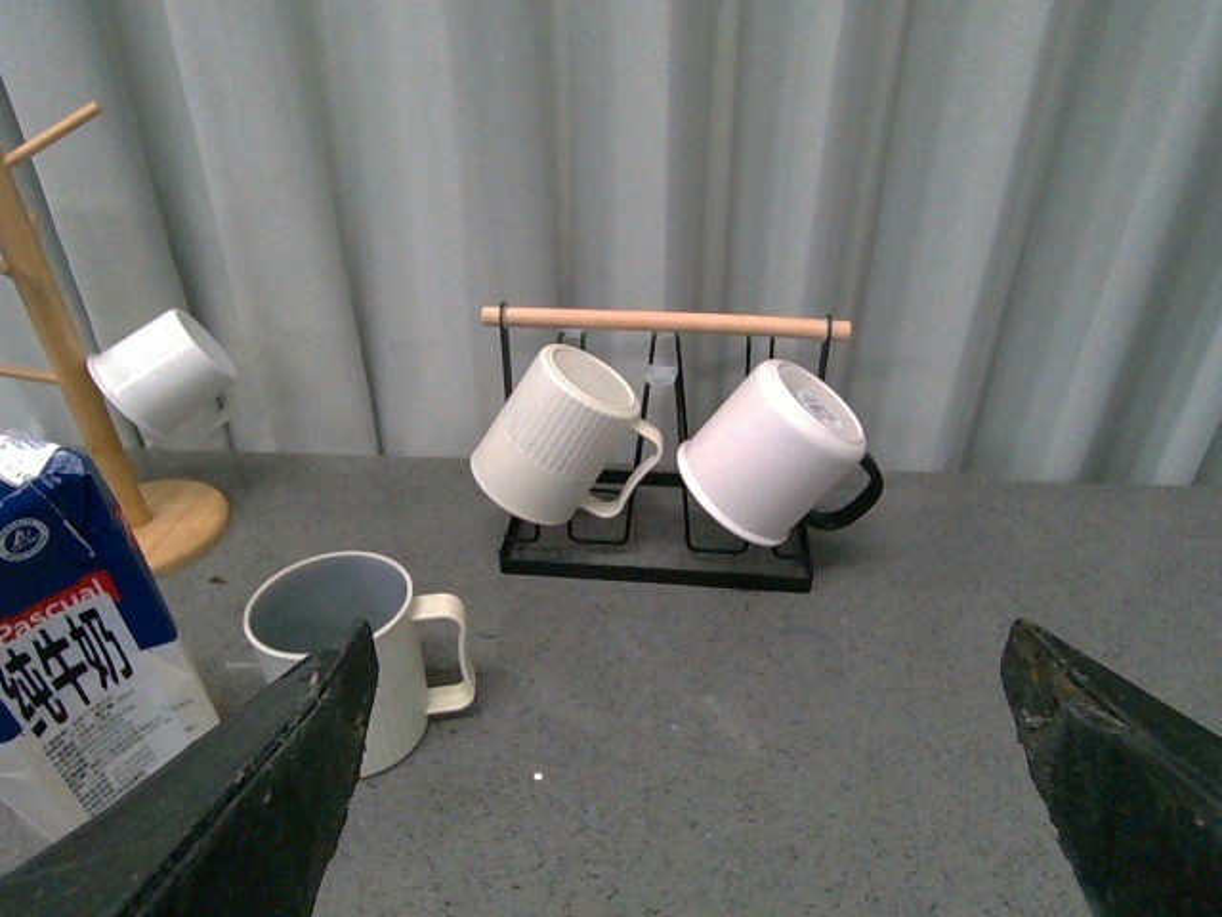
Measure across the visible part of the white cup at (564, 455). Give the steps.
True span ~ 11.5 cm
Edges: (522, 517), (620, 375)
Span in the image = sqrt((620 - 522)**2 + (517 - 375)**2) = 173 px
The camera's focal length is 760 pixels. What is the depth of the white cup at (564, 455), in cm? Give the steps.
Distance = focal length * true span / span in the image = 760 * 11.5 / 173 = 50.5 cm
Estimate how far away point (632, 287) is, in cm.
62.3
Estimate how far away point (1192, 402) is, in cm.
63.3
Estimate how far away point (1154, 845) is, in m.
0.074
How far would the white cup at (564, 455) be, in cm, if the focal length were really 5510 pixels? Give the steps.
Distance = focal length * true span / span in the image = 5510 * 11.5 / 173 = 366.3 cm
